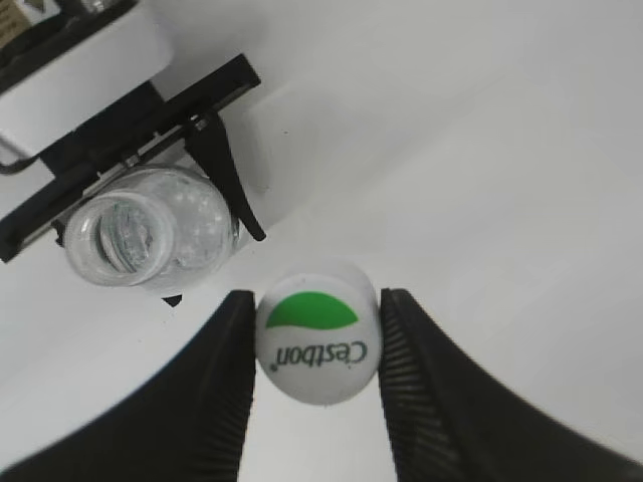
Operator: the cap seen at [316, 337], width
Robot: I'd put it at 3 centimetres.
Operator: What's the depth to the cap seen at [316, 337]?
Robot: Roughly 10 centimetres.
